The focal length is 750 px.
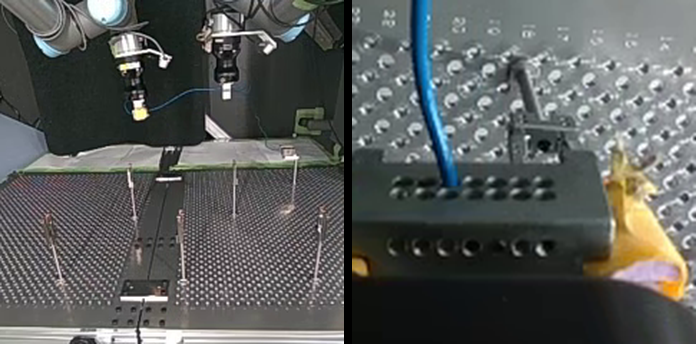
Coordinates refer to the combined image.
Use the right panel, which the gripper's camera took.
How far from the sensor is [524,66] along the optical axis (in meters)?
0.441

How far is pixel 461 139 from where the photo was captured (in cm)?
45.7

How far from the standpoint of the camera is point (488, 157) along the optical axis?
0.464 meters

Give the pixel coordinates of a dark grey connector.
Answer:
(466,189)

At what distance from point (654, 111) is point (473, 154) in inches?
4.42

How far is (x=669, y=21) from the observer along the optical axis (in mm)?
440

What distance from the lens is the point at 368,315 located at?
0.084 metres

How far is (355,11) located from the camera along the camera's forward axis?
42.4 centimetres

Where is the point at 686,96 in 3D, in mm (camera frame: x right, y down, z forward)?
(97, -45, 458)

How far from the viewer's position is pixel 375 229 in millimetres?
120

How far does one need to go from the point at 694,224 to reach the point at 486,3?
7.64 inches

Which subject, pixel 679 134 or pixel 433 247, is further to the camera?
pixel 679 134

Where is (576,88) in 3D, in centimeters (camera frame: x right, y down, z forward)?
(3.1, -4.9, 45.1)

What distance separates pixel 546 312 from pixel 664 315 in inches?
0.54

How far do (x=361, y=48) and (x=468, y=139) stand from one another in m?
0.084

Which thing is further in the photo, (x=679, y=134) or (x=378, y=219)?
(x=679, y=134)

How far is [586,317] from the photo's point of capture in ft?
0.282

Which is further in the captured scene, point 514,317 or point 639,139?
point 639,139
